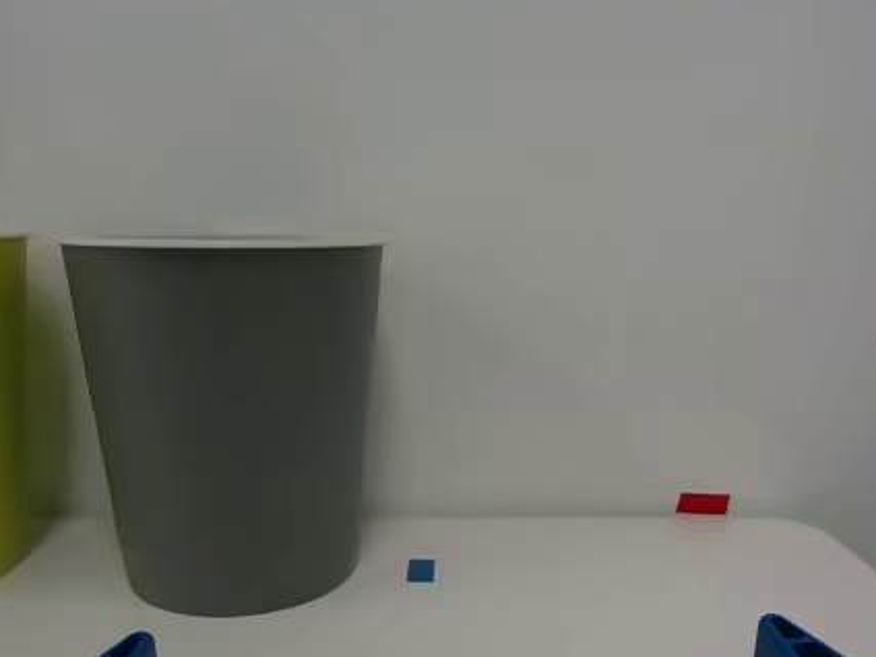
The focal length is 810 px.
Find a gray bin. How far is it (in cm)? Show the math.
Position in the image: (224, 422)
Edge pixels: (96, 427), (369, 417)
Span in pixels = sqrt((369 - 96)^2 + (427 - 417)^2) = 273 px
Actual span ≈ 17.0 cm
Distance from the camera = focal length * actual span / span in pixels = 810 * 17.0 / 273 = 50.4 cm
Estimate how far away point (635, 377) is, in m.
0.667
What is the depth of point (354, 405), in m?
0.523
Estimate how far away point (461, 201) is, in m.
0.620
